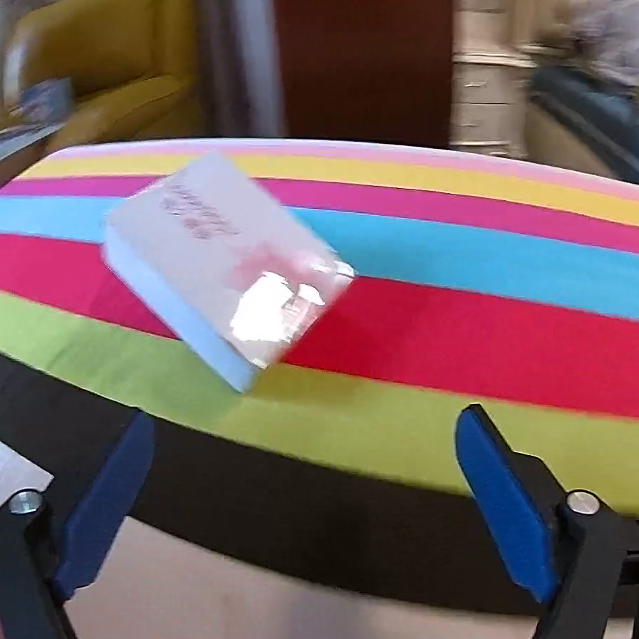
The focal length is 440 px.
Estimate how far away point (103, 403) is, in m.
0.184
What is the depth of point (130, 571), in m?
0.124
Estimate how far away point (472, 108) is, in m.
1.319
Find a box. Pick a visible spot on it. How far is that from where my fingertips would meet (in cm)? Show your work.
Where the fingertips would meet: pixel (308, 421), depth ≈ 12.9 cm
Box: pixel (224, 271), depth ≈ 16.4 cm
Forward = object depth − fingertip depth = 16.4 − 12.9 = 3.5 cm
Right of the fingertips ≈ -3.1 cm
Down from the fingertips ≈ -4.8 cm
Straight-line distance = √(forward² + right² + down²) = √(3.5² + (-3.1)² + (-4.8)²) = 6.7 cm
